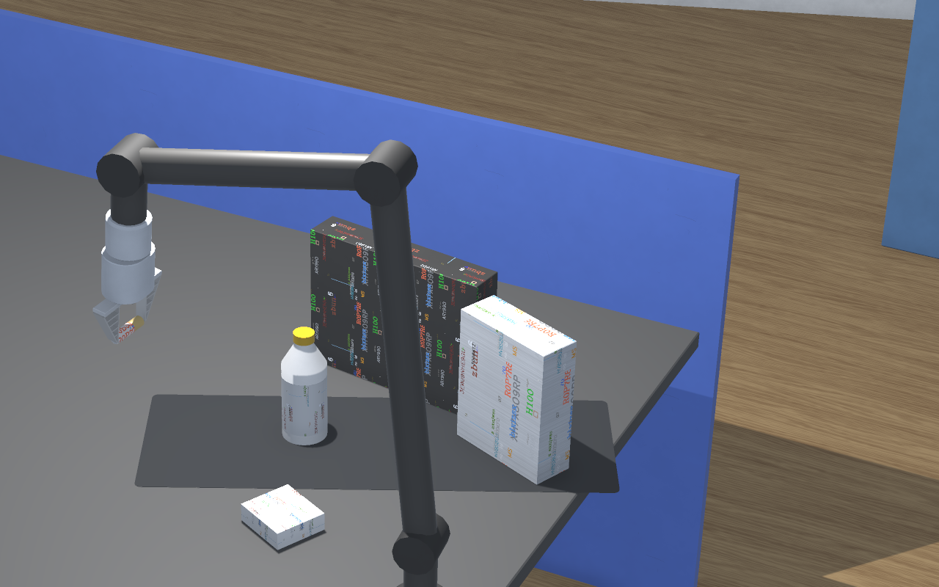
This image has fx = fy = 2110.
The range from the camera to the battery near [130, 328] is 256 cm.
The bottle near [304, 390] is at a depth of 291 cm.
Of the box near [282, 516] and pixel [414, 204], nearest the camera position is the box near [282, 516].
In camera coordinates, pixel [555, 454] has a depth of 289 cm.
The scene depth at pixel [826, 549] is 380 cm.
